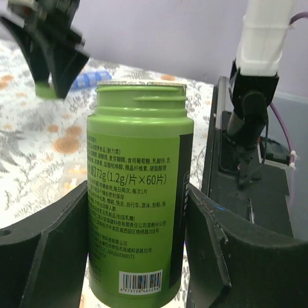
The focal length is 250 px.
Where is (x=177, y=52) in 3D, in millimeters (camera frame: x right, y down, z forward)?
(64, -279, 695)

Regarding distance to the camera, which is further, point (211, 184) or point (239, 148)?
point (239, 148)

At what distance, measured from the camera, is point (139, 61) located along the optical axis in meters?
0.73

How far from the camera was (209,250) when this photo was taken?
87 millimetres

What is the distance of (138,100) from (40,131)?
400 mm

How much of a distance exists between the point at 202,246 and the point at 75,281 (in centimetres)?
5.6

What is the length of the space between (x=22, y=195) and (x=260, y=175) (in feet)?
1.22

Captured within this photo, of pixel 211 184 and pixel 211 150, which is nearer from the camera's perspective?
pixel 211 184

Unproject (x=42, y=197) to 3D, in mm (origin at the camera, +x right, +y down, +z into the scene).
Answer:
(-153, 60, 337)

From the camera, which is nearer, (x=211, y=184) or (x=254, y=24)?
(x=254, y=24)

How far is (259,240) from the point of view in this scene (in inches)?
2.53

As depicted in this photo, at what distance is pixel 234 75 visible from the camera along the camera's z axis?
413 millimetres

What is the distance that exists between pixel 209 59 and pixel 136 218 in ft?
2.21

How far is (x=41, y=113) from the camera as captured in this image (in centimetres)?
48.1

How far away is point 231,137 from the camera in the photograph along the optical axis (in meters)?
0.48

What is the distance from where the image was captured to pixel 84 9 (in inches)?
26.54

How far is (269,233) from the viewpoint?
0.250 ft
